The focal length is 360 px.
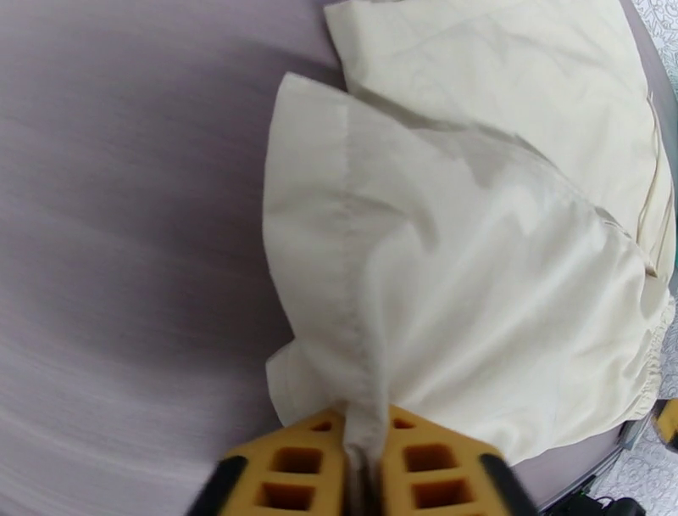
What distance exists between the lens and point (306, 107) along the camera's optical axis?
0.364 ft

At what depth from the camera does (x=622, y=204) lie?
9.28 inches

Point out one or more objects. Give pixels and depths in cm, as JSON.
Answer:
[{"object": "stitched hem", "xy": [347, 212], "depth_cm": 11.3}]

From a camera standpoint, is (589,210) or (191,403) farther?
(589,210)

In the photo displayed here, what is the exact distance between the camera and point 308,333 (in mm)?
97

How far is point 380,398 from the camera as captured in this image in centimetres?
7.5

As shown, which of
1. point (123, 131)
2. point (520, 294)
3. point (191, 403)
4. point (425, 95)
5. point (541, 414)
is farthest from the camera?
point (541, 414)

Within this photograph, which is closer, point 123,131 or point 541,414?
point 123,131

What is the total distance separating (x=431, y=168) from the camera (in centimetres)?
12.6

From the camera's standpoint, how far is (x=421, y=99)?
131 millimetres

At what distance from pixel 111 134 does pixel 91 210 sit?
2.4 centimetres

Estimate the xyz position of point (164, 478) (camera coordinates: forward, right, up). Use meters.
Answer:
(0.106, -0.075, -0.092)

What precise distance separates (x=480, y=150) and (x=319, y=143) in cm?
7.2

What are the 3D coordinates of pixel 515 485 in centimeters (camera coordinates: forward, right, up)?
(4.9, 3.1, -4.3)

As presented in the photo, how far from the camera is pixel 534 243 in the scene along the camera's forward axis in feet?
0.521

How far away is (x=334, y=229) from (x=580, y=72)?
0.220 meters

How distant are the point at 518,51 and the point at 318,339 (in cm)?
17.7

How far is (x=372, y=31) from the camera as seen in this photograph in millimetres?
117
